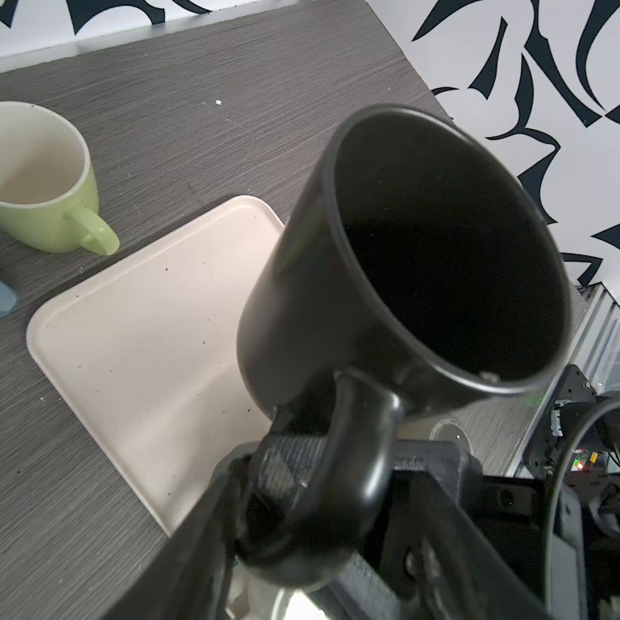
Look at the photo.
Measured from the gripper fingertips, where does the green mug sit? Use centimeters and the camera axes x right, y down, z forward, and give x, y, z. (-25.5, -15.6, 19.6)
